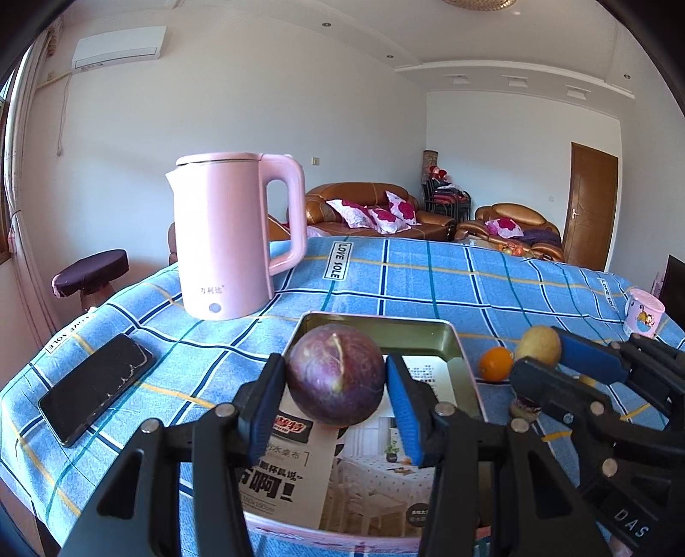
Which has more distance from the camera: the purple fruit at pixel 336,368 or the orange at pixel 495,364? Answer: Between the orange at pixel 495,364 and the purple fruit at pixel 336,368, the object deeper in the scene is the orange.
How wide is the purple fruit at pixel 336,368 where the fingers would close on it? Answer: The span of the purple fruit at pixel 336,368 from edge to edge is 0.043 m.
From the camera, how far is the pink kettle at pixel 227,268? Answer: The picture puts the pink kettle at pixel 227,268 at a depth of 0.309 m.
